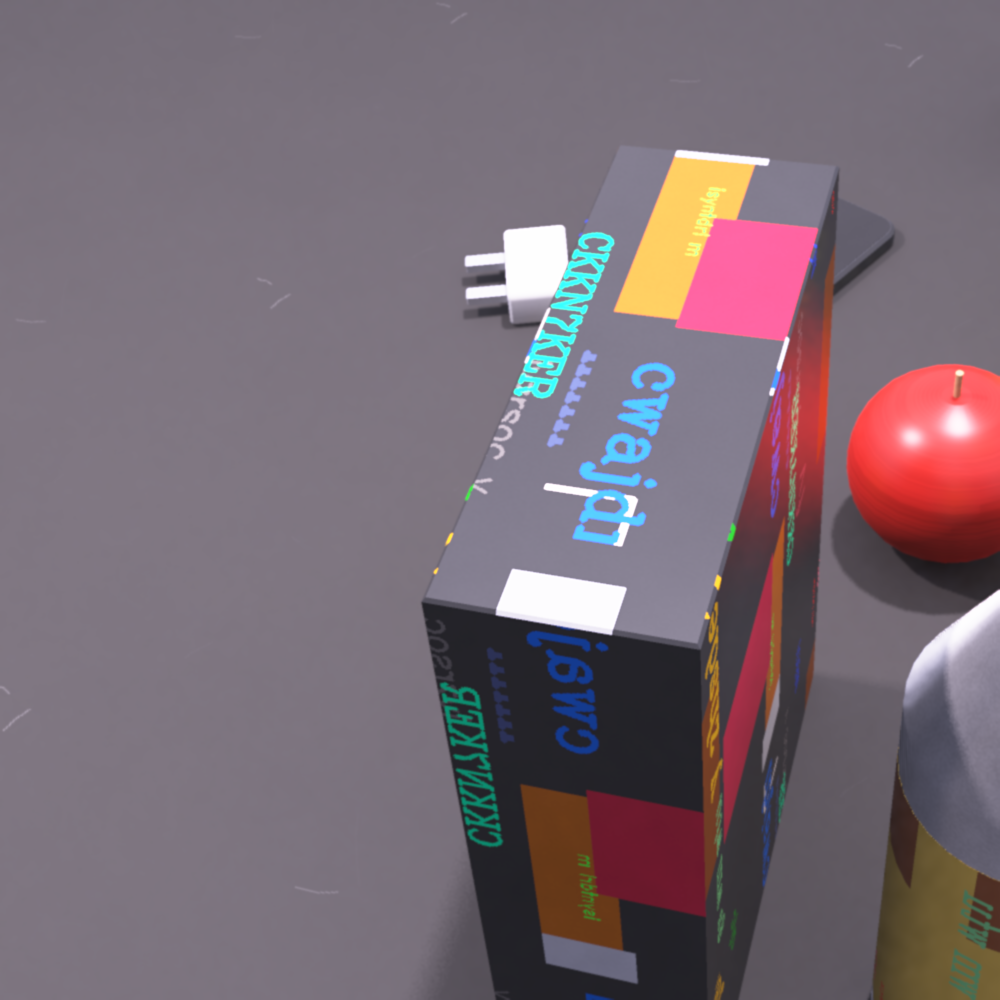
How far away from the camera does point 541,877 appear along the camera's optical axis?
17.10 inches

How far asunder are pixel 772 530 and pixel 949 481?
0.583 ft

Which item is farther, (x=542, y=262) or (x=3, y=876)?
(x=542, y=262)

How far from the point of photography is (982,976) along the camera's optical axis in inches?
17.27

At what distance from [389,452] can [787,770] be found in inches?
8.62

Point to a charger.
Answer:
[525,271]

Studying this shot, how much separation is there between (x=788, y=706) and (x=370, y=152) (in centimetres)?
41.3

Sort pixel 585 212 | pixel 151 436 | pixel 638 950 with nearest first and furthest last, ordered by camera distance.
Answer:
pixel 638 950 → pixel 151 436 → pixel 585 212

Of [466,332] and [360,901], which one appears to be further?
[466,332]

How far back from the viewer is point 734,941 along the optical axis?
1.620 ft

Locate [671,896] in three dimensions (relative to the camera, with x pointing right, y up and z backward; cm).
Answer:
(4.0, -9.4, -42.3)

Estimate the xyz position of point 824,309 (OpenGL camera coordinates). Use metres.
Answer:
(0.086, 0.051, -0.477)

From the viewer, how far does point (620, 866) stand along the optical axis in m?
0.42

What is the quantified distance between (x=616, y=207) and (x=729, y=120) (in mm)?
408

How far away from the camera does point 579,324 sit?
0.43 m

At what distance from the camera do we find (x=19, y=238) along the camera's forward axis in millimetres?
831

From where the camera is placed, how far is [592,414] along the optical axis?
404 mm

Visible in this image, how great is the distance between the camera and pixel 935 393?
1.996ft
